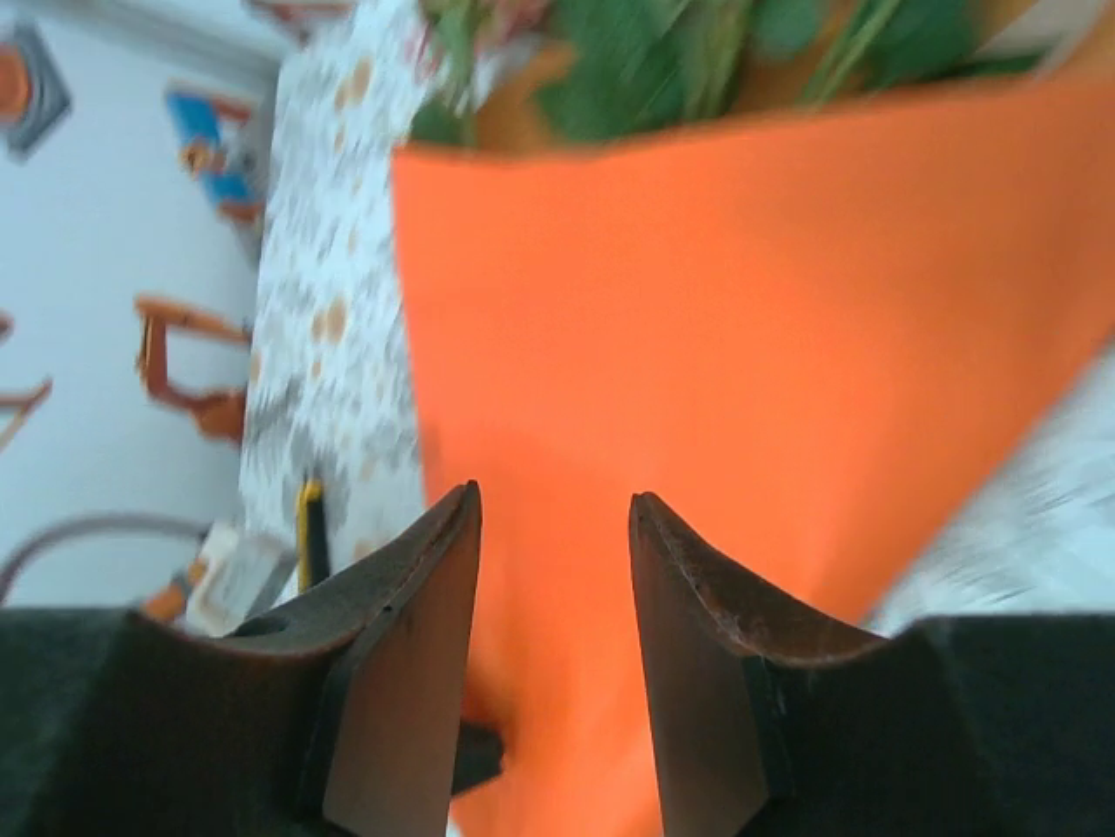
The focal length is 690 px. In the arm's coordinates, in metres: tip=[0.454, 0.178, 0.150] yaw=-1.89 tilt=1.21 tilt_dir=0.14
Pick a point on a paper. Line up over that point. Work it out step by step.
Paper: pixel (750, 297)
Spot straight below the gripper: (837, 503)
Error right in the image ≈ -0.022 m
Error up in the image ≈ 0.073 m
Image right, in the arm's axes = (cos(yaw), sin(yaw)) = (cos(-1.89), sin(-1.89)) = (-0.314, -0.949)
Image up, in the arm's axes = (-sin(yaw), cos(yaw)) = (0.949, -0.314)
Move = error right * image right + error up * image up = -0.022 * (-0.314, -0.949) + 0.073 * (0.949, -0.314) = (0.076, -0.002) m
Target = tip + move = (0.454, 0.178) + (0.076, -0.002) = (0.530, 0.176) m
Distance to move = sqrt(0.076^2 + (-0.002)^2) = 0.076 m
Already lined up (within 0.02 m)? 0.076 >= 0.02, so no
